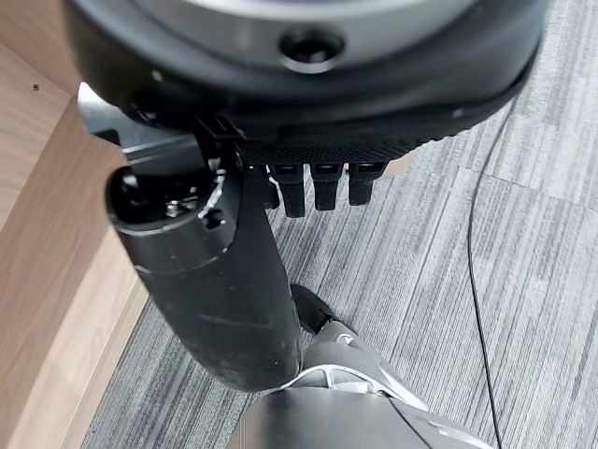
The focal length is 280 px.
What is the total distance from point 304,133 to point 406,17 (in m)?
0.025

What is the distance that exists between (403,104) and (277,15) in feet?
0.084

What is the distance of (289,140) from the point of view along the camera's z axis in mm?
60

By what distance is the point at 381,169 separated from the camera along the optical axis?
0.098m

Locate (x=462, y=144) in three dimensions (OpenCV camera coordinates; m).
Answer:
(0.295, -0.161, 0.509)

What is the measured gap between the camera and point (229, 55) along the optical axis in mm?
41

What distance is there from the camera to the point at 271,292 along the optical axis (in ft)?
0.258

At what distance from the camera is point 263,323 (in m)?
0.080

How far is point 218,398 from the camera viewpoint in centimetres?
46.0

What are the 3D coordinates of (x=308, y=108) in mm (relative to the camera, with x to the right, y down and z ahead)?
(2, -22, 49)

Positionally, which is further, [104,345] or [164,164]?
[104,345]

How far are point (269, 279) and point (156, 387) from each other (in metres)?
0.496

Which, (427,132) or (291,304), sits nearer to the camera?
(427,132)

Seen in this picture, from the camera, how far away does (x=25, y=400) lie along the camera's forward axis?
252 mm

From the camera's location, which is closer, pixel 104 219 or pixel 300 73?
pixel 300 73

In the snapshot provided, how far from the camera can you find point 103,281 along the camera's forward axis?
0.295 metres

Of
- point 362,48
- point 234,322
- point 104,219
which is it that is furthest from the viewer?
point 104,219

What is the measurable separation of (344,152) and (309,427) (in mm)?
96

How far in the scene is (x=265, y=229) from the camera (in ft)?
0.242

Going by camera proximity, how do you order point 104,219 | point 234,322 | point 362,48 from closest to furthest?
point 362,48 → point 234,322 → point 104,219

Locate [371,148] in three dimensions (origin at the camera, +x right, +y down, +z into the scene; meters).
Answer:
(0.017, -0.020, 0.066)

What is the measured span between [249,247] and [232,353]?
3.6 centimetres
